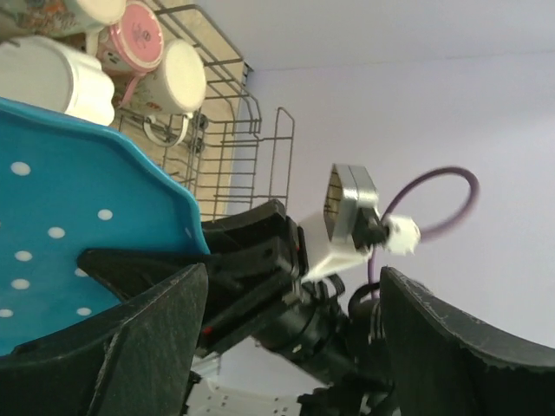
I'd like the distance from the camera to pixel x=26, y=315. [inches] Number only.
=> 9.8
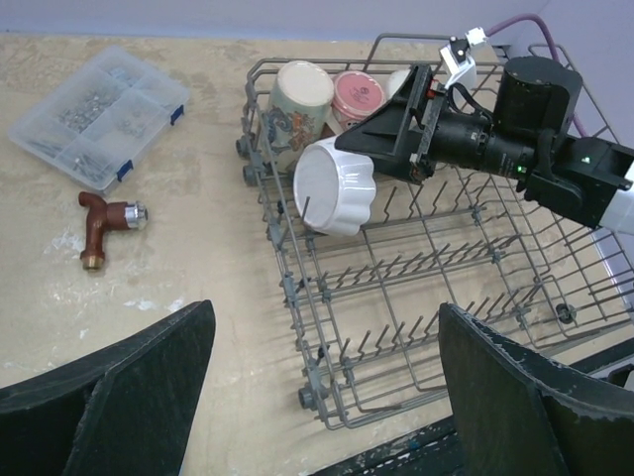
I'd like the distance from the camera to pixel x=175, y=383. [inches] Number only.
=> 4.6
